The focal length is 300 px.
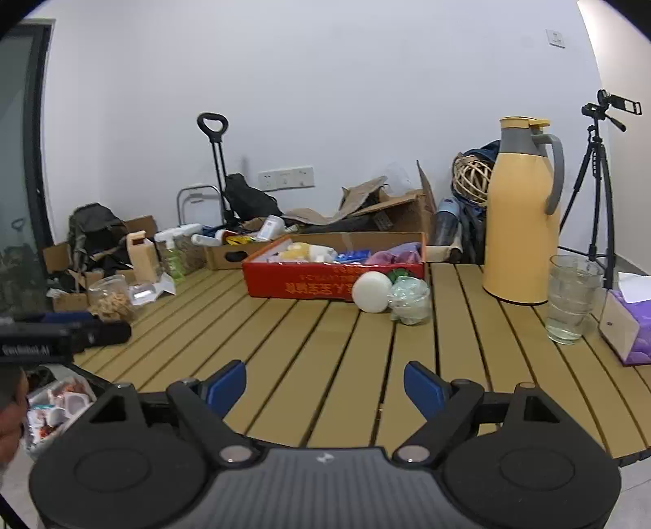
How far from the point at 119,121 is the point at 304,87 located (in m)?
1.222

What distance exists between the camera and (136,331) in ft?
1.595

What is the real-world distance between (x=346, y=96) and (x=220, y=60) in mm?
679

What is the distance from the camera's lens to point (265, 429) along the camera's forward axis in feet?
0.882

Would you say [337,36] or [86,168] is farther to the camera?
[86,168]

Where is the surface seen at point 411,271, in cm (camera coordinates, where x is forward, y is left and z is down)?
(46.2, -13.4, -3.6)

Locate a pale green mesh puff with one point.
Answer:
(409, 300)

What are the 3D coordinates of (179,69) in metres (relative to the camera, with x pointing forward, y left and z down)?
(1.125, 0.775, -1.186)

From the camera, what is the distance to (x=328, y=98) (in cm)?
107.1

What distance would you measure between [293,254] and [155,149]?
131.8 centimetres

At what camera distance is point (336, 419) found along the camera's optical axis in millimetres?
275

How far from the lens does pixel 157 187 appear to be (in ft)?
4.691

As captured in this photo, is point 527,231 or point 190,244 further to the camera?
point 190,244

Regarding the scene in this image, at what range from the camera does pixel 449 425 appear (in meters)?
0.067

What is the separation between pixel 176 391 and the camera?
8.1 centimetres

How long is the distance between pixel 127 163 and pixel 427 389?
1.972 metres

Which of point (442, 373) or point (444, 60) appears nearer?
point (442, 373)

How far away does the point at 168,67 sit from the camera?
1.125 metres
